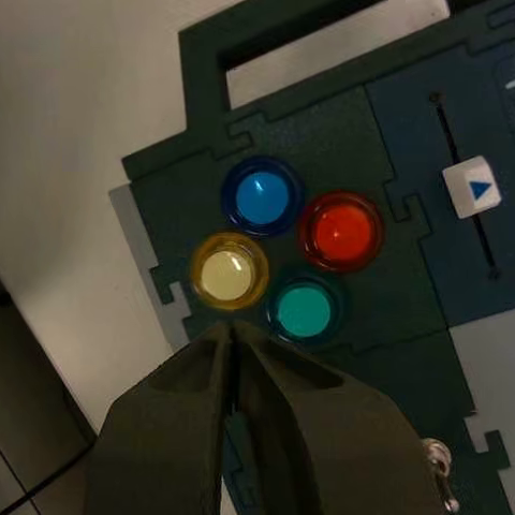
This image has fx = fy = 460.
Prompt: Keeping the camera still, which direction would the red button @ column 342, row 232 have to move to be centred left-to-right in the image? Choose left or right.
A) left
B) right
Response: A) left

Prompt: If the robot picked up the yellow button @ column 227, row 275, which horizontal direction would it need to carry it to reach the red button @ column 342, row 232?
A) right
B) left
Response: A) right

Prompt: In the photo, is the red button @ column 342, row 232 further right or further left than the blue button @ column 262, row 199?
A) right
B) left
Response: A) right

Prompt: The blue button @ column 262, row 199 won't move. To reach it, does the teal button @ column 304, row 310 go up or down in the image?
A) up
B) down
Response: A) up

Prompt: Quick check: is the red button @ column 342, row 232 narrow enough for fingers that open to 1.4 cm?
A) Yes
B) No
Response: B) No

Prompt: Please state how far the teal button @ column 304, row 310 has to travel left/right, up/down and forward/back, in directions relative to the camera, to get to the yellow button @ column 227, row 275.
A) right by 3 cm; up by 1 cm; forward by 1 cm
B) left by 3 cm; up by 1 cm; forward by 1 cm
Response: B) left by 3 cm; up by 1 cm; forward by 1 cm

